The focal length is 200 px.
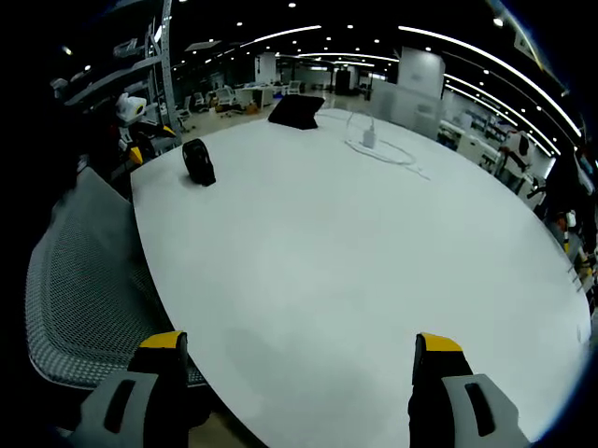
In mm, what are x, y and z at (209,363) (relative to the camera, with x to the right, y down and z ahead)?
(-88, 121, 148)

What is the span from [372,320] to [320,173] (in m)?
0.29

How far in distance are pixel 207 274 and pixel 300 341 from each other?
0.433 feet

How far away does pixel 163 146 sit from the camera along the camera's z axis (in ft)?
3.25

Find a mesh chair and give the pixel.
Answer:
[76, 290]

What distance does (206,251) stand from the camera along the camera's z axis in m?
0.24

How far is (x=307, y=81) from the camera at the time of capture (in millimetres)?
4188

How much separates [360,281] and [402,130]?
0.81 metres

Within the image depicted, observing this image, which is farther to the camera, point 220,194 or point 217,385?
point 220,194

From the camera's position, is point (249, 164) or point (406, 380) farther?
point (249, 164)

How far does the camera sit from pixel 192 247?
24.4cm

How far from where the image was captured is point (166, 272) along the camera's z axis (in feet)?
0.71

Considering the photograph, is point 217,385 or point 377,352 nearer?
point 217,385

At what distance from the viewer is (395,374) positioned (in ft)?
0.47

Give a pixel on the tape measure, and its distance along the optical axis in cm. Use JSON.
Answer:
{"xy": [198, 161], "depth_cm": 34.9}

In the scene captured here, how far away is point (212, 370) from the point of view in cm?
14.4

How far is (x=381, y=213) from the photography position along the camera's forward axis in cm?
29.7

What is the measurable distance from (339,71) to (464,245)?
231.62 inches

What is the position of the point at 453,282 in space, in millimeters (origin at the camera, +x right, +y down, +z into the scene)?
(210, 62, 208)
